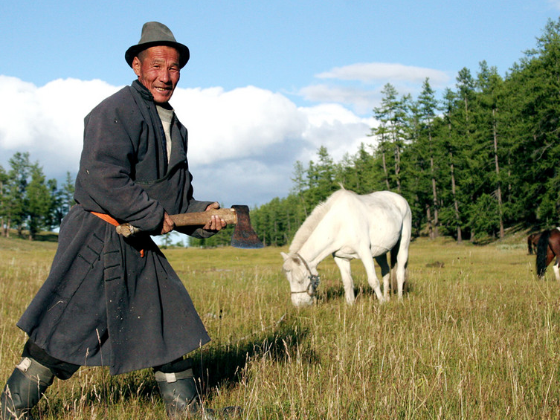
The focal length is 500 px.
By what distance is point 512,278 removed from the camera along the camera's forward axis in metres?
14.5

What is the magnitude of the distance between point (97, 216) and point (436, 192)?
57.0 metres

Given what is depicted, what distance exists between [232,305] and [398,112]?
51.0 meters

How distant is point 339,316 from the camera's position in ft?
22.4

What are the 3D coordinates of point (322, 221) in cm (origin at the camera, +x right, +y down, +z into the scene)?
(82, 23, 976)

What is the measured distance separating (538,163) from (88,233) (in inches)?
1769

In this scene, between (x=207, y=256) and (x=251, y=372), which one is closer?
(x=251, y=372)

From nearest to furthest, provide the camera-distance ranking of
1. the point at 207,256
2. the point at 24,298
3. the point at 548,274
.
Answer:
the point at 24,298, the point at 548,274, the point at 207,256

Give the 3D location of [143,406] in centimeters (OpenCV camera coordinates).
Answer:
(-102, 146, 375)

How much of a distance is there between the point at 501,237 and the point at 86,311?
168ft

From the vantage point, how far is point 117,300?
3.25 meters

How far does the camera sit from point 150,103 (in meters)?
3.60

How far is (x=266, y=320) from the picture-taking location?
727 centimetres

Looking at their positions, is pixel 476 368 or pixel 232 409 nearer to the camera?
pixel 232 409

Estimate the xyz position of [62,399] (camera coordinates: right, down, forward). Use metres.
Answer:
(-1.70, 1.48, 3.94)

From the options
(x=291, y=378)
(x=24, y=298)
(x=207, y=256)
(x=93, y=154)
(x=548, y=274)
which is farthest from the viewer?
(x=207, y=256)

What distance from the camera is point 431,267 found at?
20.1 metres

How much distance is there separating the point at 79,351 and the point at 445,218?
52064mm

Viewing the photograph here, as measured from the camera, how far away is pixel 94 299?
324 cm

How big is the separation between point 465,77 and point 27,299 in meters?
59.4

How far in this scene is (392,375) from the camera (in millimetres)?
4042

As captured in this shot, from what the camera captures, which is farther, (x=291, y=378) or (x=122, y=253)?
(x=291, y=378)

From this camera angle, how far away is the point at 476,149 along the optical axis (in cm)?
5152
